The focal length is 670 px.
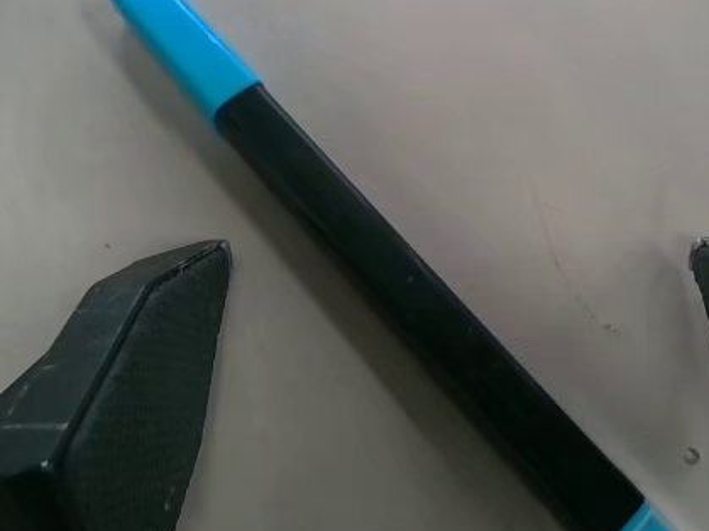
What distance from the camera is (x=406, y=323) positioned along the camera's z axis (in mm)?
95

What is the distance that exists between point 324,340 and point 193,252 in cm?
2.3

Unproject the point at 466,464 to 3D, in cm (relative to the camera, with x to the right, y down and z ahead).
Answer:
(1.6, 2.8, 9.4)

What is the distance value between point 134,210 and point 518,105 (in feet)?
0.208

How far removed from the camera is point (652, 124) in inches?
4.18

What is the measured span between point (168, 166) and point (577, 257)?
0.065 metres

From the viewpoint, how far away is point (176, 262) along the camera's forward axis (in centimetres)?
9.1

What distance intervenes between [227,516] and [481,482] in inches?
1.37

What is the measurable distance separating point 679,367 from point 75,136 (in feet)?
0.327

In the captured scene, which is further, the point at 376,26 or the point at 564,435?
the point at 376,26

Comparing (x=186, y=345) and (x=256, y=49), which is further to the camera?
(x=256, y=49)

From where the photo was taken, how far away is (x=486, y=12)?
0.373ft

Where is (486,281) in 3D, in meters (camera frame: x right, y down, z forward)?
(0.020, 0.002, 0.099)

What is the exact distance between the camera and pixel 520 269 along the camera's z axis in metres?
0.099

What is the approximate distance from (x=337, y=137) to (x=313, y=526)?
5.7 cm

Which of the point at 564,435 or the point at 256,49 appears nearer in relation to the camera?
the point at 564,435

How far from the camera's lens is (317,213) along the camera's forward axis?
0.100 metres

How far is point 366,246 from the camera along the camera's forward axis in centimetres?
9.8

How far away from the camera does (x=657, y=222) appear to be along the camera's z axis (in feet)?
0.331

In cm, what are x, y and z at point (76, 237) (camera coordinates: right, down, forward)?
(-4.2, -0.4, 10.4)

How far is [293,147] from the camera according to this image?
102 mm
